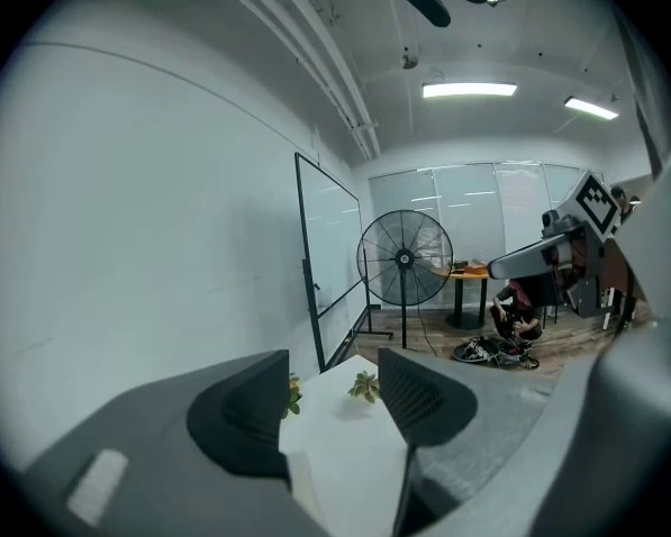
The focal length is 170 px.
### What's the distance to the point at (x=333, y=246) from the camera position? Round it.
111 cm

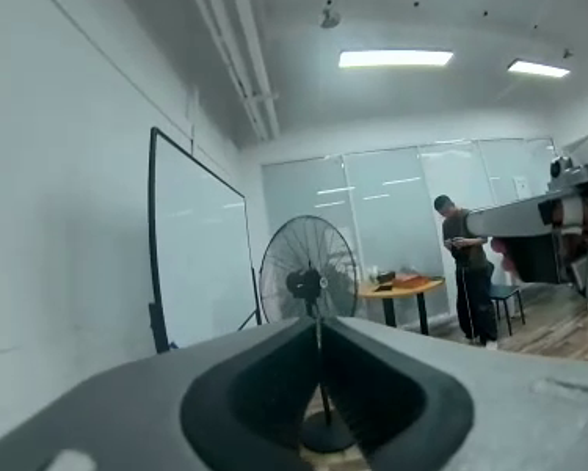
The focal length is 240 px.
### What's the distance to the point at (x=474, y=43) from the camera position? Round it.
199 cm

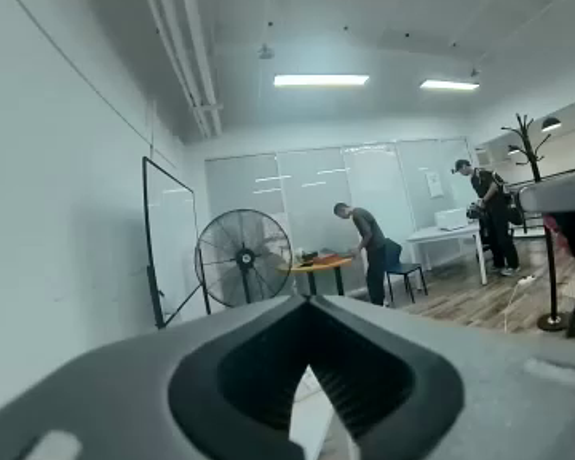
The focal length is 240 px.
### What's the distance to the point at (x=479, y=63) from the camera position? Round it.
306 cm

